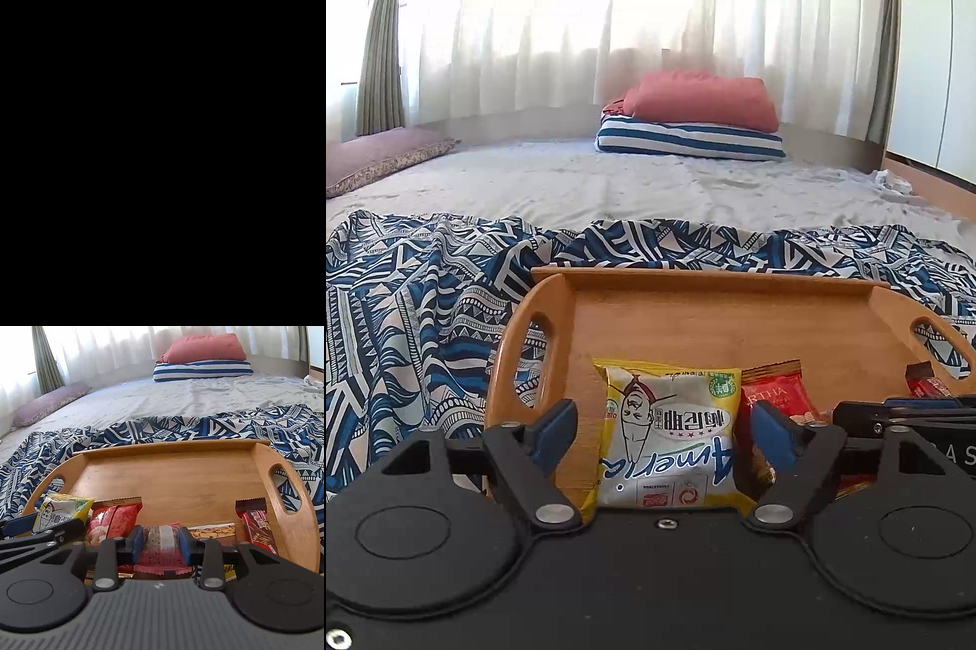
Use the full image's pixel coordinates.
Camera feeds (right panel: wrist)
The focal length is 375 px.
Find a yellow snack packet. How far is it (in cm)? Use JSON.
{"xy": [669, 440], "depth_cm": 15.2}
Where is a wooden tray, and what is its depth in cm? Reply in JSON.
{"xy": [719, 320], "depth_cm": 30.1}
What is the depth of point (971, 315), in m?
0.346
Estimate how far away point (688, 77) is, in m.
1.135
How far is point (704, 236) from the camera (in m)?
0.435
